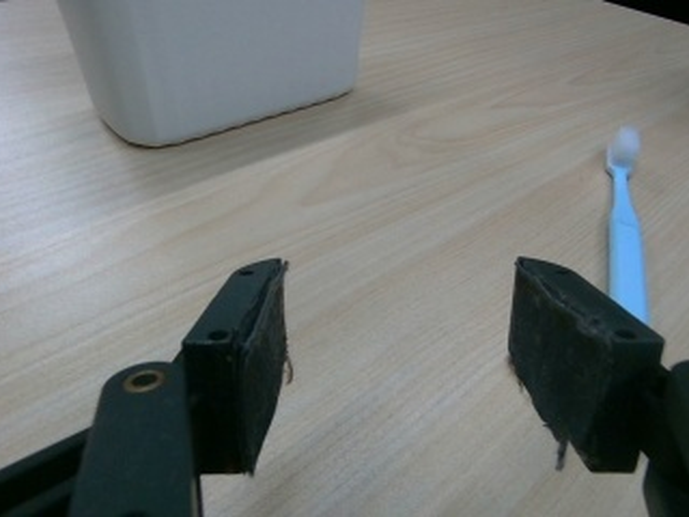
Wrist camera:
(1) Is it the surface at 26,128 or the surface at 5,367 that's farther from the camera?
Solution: surface at 26,128
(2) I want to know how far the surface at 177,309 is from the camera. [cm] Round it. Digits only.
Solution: 15
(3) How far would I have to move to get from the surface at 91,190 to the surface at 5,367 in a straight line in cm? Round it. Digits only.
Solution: 9
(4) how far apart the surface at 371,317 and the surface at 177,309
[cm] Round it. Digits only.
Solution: 6
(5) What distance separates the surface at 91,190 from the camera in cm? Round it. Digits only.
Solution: 20
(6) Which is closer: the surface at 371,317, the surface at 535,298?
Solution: surface at 535,298
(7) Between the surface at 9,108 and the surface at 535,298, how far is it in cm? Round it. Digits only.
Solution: 28
